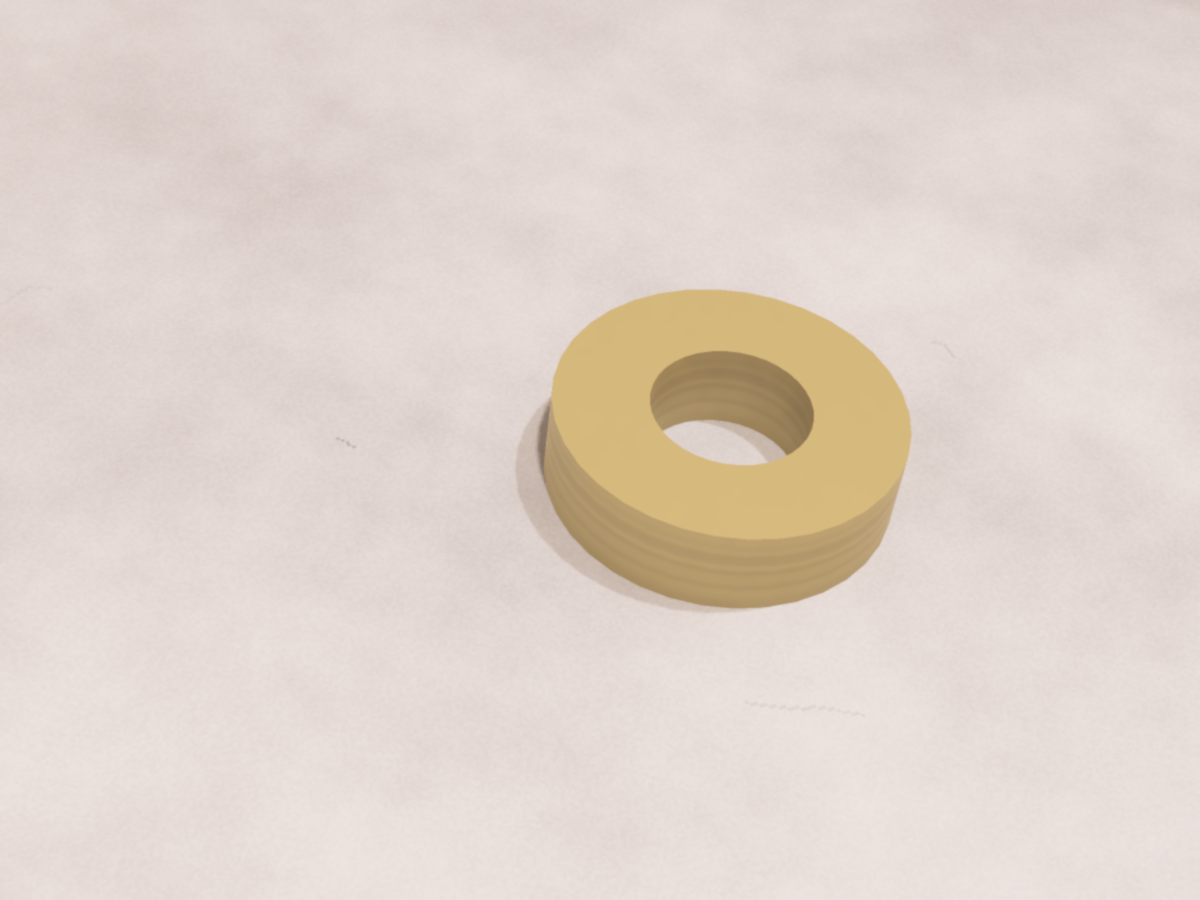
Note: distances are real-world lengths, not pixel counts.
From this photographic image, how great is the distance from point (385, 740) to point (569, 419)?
0.072 m

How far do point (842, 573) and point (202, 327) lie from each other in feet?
0.466

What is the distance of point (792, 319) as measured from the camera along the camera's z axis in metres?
0.407

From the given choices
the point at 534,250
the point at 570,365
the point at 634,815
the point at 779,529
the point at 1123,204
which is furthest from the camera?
the point at 1123,204

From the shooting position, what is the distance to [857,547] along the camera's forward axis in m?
0.378

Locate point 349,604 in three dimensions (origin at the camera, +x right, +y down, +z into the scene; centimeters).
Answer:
(-4.6, 2.8, 36.7)

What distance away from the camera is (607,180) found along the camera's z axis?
0.466m

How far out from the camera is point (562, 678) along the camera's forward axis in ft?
1.179

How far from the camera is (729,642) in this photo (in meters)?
0.369

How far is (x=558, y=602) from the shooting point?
1.221 feet

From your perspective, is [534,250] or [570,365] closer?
[570,365]

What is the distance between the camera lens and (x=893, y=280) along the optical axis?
0.450m

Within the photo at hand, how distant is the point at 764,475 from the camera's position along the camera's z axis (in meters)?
0.374

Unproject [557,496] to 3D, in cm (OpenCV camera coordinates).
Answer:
(-0.8, 0.9, 38.5)

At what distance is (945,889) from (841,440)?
0.090 meters

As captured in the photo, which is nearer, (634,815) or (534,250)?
(634,815)

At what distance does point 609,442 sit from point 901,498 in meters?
0.064

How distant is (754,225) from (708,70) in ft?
0.204

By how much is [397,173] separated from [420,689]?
15.0cm

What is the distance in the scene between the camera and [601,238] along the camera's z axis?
451 millimetres

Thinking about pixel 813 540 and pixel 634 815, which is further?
pixel 813 540

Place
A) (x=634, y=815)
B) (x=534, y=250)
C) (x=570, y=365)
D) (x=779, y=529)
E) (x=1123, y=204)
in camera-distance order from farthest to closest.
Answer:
(x=1123, y=204) > (x=534, y=250) > (x=570, y=365) > (x=779, y=529) > (x=634, y=815)

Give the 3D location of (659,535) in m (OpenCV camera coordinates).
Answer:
(0.011, 0.016, 0.366)
